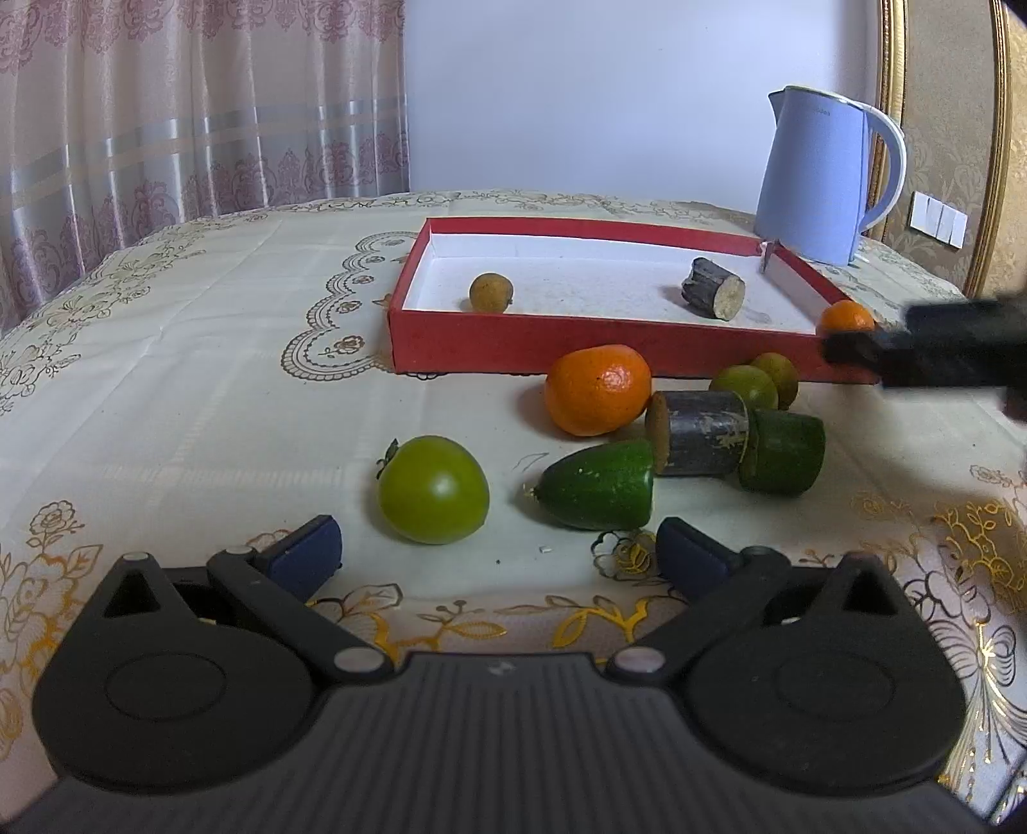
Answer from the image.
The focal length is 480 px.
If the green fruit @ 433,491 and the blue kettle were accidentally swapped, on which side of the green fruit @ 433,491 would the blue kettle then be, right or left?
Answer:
left
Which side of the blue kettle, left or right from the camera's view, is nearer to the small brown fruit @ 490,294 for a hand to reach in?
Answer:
left
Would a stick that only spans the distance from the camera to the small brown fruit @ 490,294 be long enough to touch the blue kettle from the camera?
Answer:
no
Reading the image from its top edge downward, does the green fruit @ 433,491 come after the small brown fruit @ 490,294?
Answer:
yes
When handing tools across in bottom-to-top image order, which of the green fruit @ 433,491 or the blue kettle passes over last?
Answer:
the blue kettle
